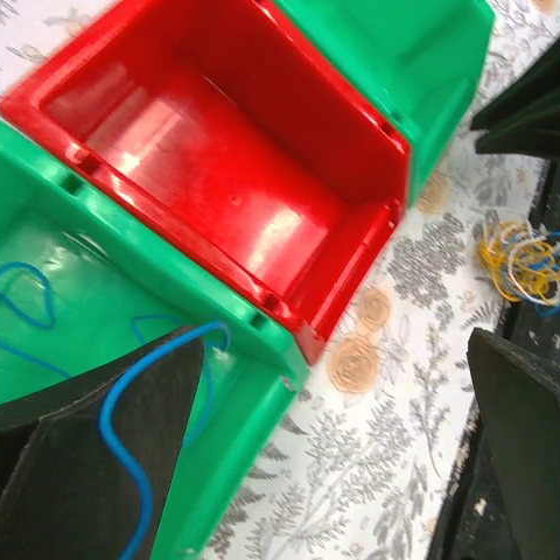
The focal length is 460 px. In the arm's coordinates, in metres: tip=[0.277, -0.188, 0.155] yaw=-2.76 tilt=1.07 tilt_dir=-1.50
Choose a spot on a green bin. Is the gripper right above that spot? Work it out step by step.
Green bin: at (111, 271)
Where the gripper would land: (271, 338)
Offset right in the image ≈ -0.063 m
Offset up in the image ≈ 0.035 m
Image right, in the arm's axes = (cos(yaw), sin(yaw)) = (cos(-2.76), sin(-2.76)) = (-0.928, -0.372)
Image up, in the arm's axes = (-sin(yaw), cos(yaw)) = (0.372, -0.928)
Move = offset right × image right + offset up × image up = -0.063 × (-0.928, -0.372) + 0.035 × (0.372, -0.928) = (0.071, -0.009) m
Goal = tip + move = (0.277, -0.188) + (0.071, -0.009) = (0.348, -0.197) m
Distance to move = √(0.071² + (-0.009)²) = 0.072 m
Lined up (within 0.02 m)? 0.072 ≥ 0.02, so no
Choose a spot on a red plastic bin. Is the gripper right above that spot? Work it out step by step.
Red plastic bin: at (200, 110)
Where the gripper would land: (271, 338)
Offset right in the image ≈ -0.020 m
Offset up in the image ≈ 0.133 m
Image right, in the arm's axes = (cos(yaw), sin(yaw)) = (cos(-2.76), sin(-2.76)) = (-0.928, -0.372)
Image up, in the arm's axes = (-sin(yaw), cos(yaw)) = (0.372, -0.928)
Move = offset right × image right + offset up × image up = -0.020 × (-0.928, -0.372) + 0.133 × (0.372, -0.928) = (0.068, -0.116) m
Goal = tip + move = (0.277, -0.188) + (0.068, -0.116) = (0.345, -0.304) m
Distance to move = √(0.068² + (-0.116)²) = 0.134 m
Lined up (within 0.02 m)? 0.134 ≥ 0.02, so no
